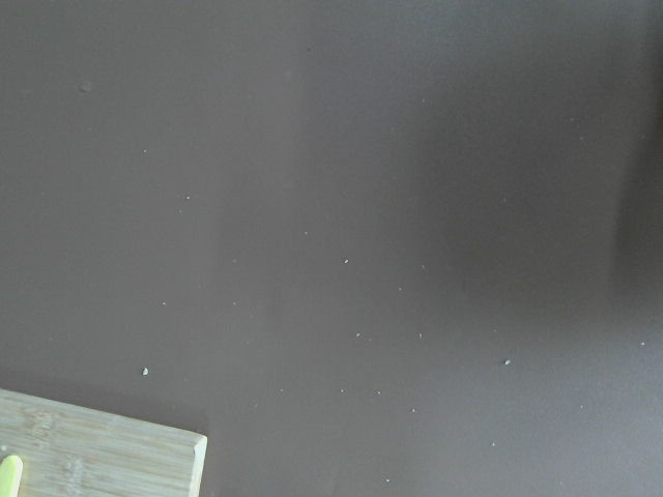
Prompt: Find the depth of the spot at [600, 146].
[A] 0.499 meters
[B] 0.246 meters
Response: B

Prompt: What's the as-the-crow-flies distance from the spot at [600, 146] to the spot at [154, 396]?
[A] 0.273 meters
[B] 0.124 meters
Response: A

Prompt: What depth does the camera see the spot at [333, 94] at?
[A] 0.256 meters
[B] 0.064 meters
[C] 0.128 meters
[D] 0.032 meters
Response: A

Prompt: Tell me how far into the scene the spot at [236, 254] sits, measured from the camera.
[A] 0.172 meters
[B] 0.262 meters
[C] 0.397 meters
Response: B

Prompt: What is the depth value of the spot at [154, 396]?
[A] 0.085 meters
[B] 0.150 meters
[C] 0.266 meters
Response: C

